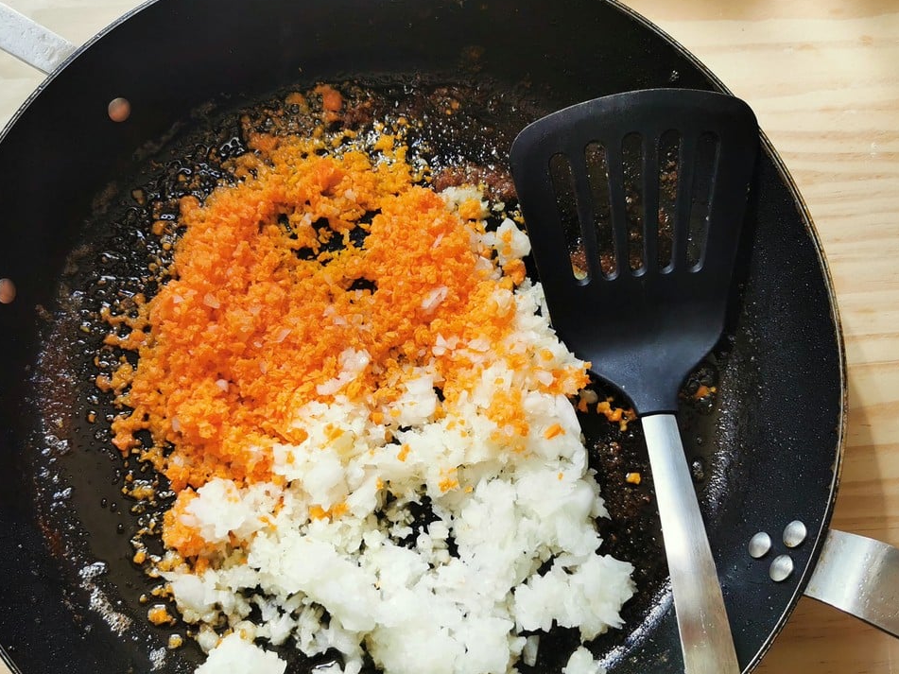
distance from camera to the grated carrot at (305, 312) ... 35.6 cm
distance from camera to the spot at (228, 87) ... 39.2 cm
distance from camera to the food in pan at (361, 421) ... 34.8 cm
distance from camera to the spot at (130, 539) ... 36.6 cm
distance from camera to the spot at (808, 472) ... 34.0 cm
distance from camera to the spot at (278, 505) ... 34.6 cm
